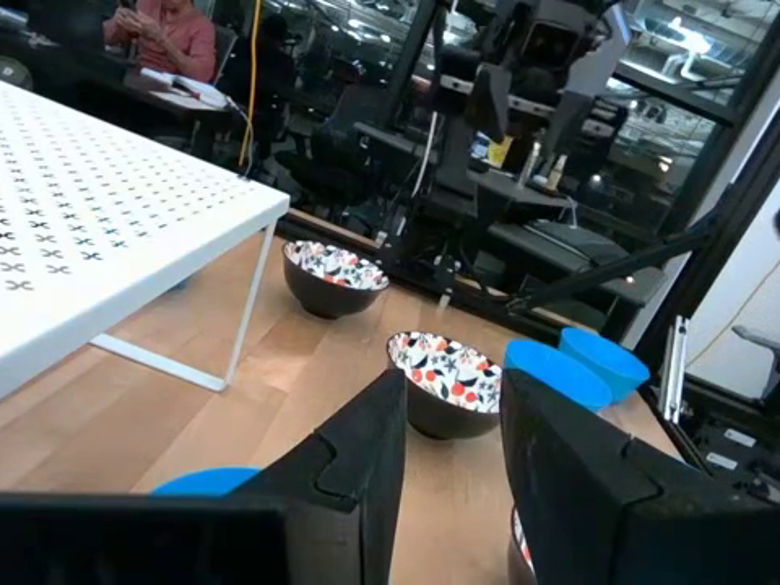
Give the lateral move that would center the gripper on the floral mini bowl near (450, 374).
For the floral mini bowl near (450, 374): 43 mm to the right.

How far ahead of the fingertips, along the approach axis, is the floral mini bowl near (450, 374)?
That'd be 347 mm.

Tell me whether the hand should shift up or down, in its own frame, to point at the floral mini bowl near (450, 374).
For pointing at the floral mini bowl near (450, 374), the required vertical shift in the tool frame is down.

